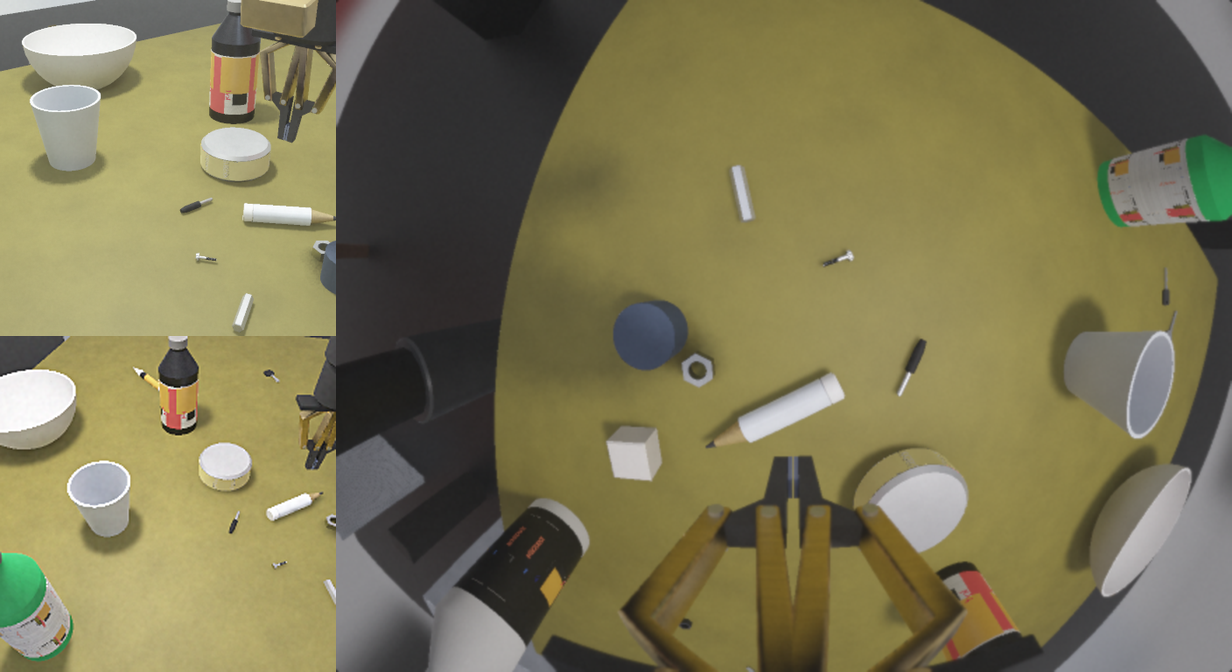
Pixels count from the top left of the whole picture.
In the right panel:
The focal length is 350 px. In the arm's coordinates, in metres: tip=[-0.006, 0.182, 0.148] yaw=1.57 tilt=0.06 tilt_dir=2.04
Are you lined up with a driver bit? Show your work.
Driver bit: pixel (743, 193)
Where the gripper would land: (784, 387)
Error right in the image ≈ -0.024 m
Error up in the image ≈ 0.125 m
Image right, in the arm's axes = (cos(yaw), sin(yaw)) = (cos(1.57), sin(1.57)) = (0.001, 1.000)
Image up, in the arm's axes = (-sin(yaw), cos(yaw)) = (-1.000, 0.001)
Move = error right · image right + error up · image up = -0.024 · (0.001, 1.000) + 0.125 · (-1.000, 0.001) = (-0.125, -0.024) m
Goal = tip + move = (-0.006, 0.182) + (-0.125, -0.024) = (-0.131, 0.158) m
Distance to move = √((-0.125)² + (-0.024)²) = 0.127 m
Lined up (within 0.02 m)? 0.127 ≥ 0.02, so no
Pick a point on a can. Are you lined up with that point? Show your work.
Can: pixel (915, 494)
Where the gripper would land: (784, 387)
Error right in the image ≈ 0.088 m
Error up in the image ≈ -0.071 m
Image right, in the arm's axes = (cos(yaw), sin(yaw)) = (cos(1.57), sin(1.57)) = (0.001, 1.000)
Image up, in the arm's axes = (-sin(yaw), cos(yaw)) = (-1.000, 0.001)
Move = error right · image right + error up · image up = 0.088 · (0.001, 1.000) + (-0.071) · (-1.000, 0.001) = (0.071, 0.088) m
Goal = tip + move = (-0.006, 0.182) + (0.071, 0.088) = (0.065, 0.270) m
Distance to move = √(0.071² + 0.088²) = 0.113 m
Lined up (within 0.02 m)? 0.113 ≥ 0.02, so no
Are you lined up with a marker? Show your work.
Marker: pixel (781, 412)
Where the gripper would land: (784, 387)
Error right in the image ≈ -0.002 m
Error up in the image ≈ -0.011 m
Image right, in the arm's axes = (cos(yaw), sin(yaw)) = (cos(1.57), sin(1.57)) = (0.001, 1.000)
Image up, in the arm's axes = (-sin(yaw), cos(yaw)) = (-1.000, 0.001)
Move = error right · image right + error up · image up = -0.002 · (0.001, 1.000) + (-0.011) · (-1.000, 0.001) = (0.011, -0.002) m
Goal = tip + move = (-0.006, 0.182) + (0.011, -0.002) = (0.005, 0.180) m
Distance to move = √(0.011² + (-0.002)²) = 0.011 m
Lined up (within 0.02 m)? 0.011 < 0.02, so yes
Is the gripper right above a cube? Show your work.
Cube: pixel (634, 453)
Where the gripper would land: (784, 387)
Error right in the image ≈ -0.099 m
Error up in the image ≈ -0.036 m
Image right, in the arm's axes = (cos(yaw), sin(yaw)) = (cos(1.57), sin(1.57)) = (0.001, 1.000)
Image up, in the arm's axes = (-sin(yaw), cos(yaw)) = (-1.000, 0.001)
Move = error right · image right + error up · image up = -0.099 · (0.001, 1.000) + (-0.036) · (-1.000, 0.001) = (0.036, -0.099) m
Goal = tip + move = (-0.006, 0.182) + (0.036, -0.099) = (0.030, 0.083) m
Distance to move = √(0.036² + (-0.099)²) = 0.105 m
Lined up (within 0.02 m)? 0.105 ≥ 0.02, so no
